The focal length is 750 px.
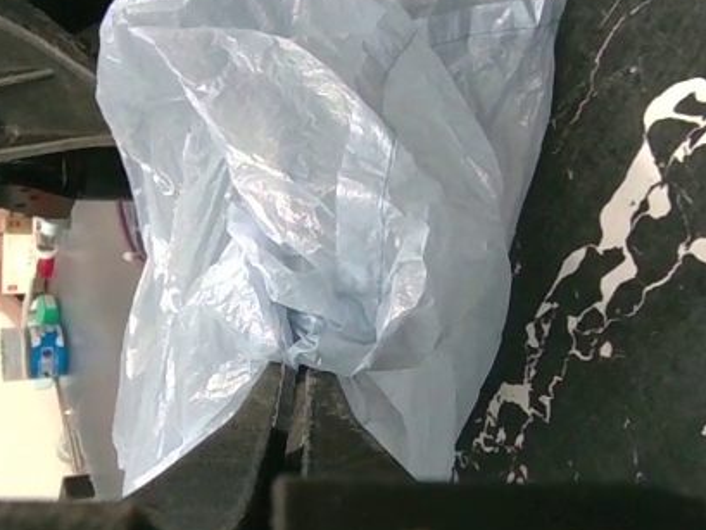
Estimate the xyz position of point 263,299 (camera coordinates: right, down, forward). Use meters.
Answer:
(-0.018, 0.007, 0.149)

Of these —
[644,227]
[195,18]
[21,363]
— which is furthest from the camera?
[21,363]

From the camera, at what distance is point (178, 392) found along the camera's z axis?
0.520 ft

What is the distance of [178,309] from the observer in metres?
0.17

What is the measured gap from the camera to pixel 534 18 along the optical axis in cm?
21.0

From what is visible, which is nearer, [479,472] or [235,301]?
[235,301]

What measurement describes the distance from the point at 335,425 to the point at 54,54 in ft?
0.51

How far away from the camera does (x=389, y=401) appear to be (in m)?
0.16

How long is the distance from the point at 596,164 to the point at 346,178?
0.09 metres

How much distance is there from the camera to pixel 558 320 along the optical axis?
22.4 cm

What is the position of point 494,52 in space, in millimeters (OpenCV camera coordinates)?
(38, -58, 206)

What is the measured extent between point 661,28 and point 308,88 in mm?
97

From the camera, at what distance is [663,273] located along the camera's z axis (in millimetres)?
194

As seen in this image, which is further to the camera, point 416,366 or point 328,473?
point 416,366

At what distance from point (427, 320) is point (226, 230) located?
0.05m

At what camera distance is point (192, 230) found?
0.557ft

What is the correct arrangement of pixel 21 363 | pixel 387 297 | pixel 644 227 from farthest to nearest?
1. pixel 21 363
2. pixel 644 227
3. pixel 387 297

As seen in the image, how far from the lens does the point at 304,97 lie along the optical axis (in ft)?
0.52

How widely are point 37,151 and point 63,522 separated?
0.23 m

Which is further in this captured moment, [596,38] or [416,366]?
[596,38]

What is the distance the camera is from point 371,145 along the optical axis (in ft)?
0.51

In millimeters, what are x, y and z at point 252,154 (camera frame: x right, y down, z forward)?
(-21, -23, 157)

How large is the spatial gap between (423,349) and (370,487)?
122 mm
